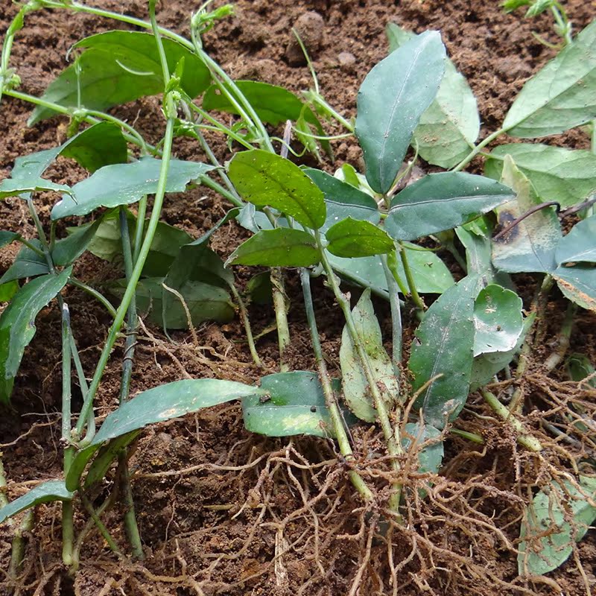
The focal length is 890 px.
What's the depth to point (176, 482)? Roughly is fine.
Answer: Roughly 34 cm.
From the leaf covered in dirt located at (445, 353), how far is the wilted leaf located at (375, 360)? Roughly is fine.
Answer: About 3 cm, straight-line.
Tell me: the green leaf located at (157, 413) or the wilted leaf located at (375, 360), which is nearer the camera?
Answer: That's the green leaf.
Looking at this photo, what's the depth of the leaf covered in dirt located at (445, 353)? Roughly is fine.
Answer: 33 cm from the camera.
